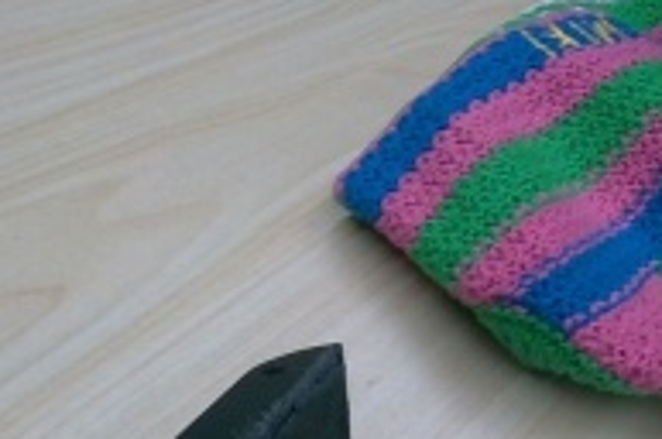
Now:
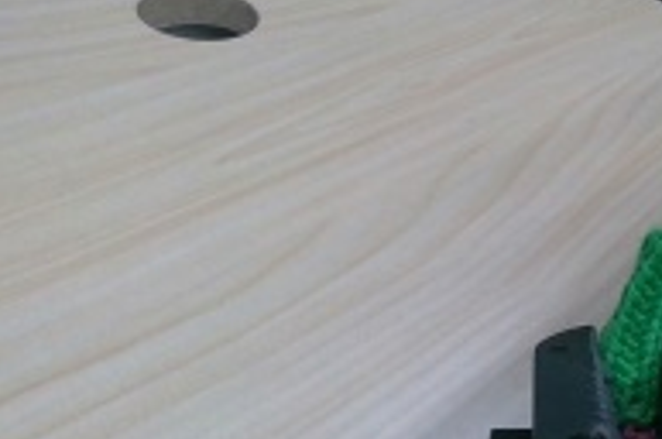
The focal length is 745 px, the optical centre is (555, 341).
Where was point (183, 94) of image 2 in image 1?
out of view
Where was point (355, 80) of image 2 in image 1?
out of view
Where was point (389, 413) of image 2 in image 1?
[249, 11]
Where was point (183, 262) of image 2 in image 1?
out of view
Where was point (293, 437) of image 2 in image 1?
[162, 17]
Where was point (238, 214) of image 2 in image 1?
out of view
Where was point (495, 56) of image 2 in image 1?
out of view
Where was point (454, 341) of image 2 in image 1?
out of view
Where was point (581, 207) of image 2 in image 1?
out of view
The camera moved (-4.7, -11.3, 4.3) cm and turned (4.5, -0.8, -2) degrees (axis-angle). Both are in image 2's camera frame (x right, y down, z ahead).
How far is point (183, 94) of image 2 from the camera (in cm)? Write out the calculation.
Match in image 1: out of view, so can't triangulate
Depth ≈ 28.5 cm
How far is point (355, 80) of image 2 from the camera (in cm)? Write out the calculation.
Match in image 1: out of view, so can't triangulate
Depth ≈ 31.9 cm
